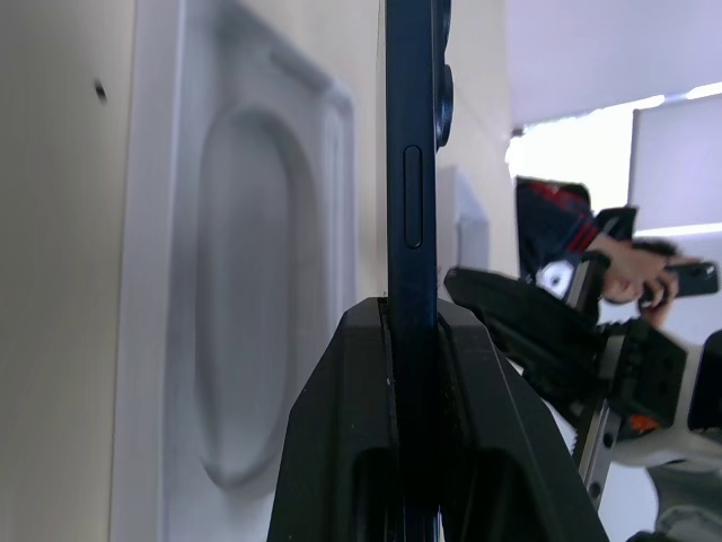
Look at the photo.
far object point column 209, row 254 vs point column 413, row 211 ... point column 209, row 254
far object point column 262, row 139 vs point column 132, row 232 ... point column 262, row 139
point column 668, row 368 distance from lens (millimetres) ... 181
